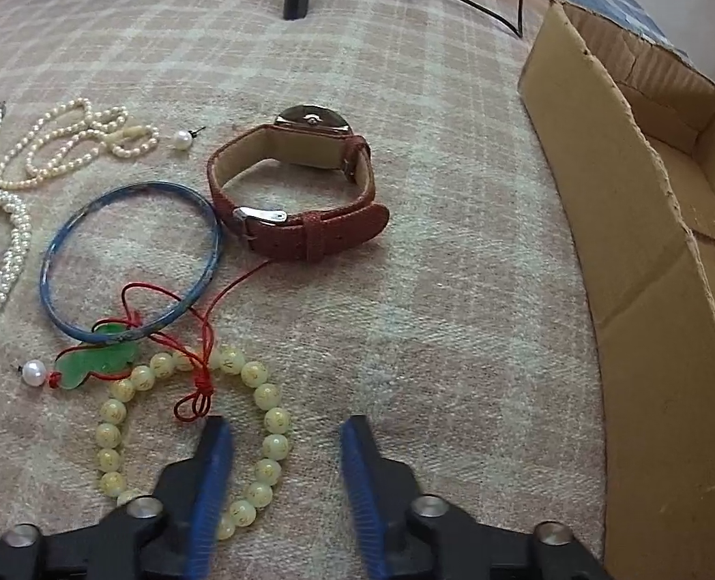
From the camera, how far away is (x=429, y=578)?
0.060 metres

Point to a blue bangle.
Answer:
(132,263)

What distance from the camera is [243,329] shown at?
12.6 cm

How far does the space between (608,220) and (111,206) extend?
185mm

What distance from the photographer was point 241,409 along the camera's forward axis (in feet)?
0.375

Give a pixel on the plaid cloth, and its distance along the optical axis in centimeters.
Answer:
[432, 291], 14.1 centimeters

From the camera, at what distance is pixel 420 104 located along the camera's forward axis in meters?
0.189

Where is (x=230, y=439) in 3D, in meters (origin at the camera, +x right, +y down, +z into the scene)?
(-0.033, 0.040, 0.104)

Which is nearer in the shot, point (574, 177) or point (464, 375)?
point (464, 375)

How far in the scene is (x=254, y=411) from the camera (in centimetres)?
11.5

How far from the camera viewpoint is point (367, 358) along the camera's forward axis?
0.126m

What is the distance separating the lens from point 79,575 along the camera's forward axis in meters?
0.049

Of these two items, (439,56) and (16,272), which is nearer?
(16,272)

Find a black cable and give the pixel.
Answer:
[475, 3]

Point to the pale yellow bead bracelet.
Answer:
(267, 413)

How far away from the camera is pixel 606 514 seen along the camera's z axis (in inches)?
4.35

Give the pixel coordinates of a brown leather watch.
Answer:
[295, 187]

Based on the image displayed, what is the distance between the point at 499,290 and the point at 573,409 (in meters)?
0.050

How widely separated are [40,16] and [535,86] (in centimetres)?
37.7

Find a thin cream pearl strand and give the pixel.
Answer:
(56, 147)

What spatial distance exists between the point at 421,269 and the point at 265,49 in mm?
153

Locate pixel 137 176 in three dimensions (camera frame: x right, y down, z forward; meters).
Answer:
(-0.087, -0.048, 0.149)

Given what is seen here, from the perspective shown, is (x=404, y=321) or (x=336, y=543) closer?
(x=336, y=543)
